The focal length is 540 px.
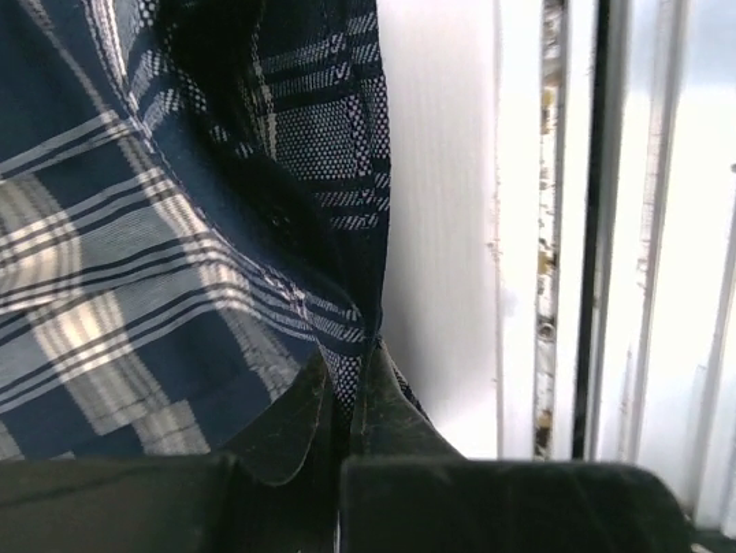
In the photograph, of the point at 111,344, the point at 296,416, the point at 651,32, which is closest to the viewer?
the point at 296,416

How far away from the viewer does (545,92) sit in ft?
0.655

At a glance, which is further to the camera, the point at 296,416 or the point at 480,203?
the point at 480,203

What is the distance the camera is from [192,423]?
25.8 cm

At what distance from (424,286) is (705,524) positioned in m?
0.188

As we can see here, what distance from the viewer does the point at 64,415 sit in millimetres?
262

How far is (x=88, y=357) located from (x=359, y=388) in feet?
0.649

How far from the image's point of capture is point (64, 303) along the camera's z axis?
9.77 inches

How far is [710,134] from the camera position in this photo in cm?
19.5

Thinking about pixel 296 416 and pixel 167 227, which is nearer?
pixel 296 416

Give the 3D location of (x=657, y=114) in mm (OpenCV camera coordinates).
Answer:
(106, -59, 195)

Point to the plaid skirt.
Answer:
[67,237]

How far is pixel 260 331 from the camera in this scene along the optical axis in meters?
0.242

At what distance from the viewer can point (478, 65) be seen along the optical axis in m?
0.199

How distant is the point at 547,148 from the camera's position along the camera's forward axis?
206 millimetres

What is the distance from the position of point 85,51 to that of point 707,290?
26.5 centimetres

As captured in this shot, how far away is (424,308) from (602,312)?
0.248 ft

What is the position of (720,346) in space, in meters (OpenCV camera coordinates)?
(0.149, 0.030, 0.222)
